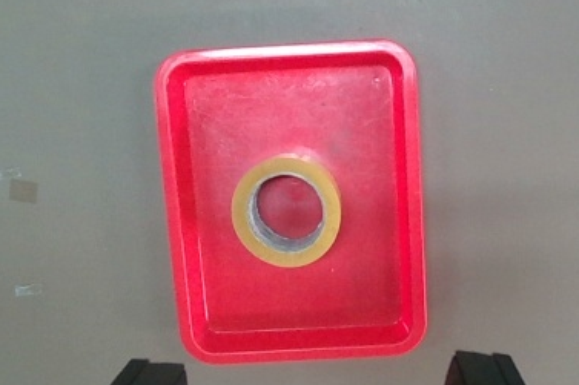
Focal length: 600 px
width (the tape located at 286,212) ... 11.1 centimetres.
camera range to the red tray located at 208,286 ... 65.6 centimetres.
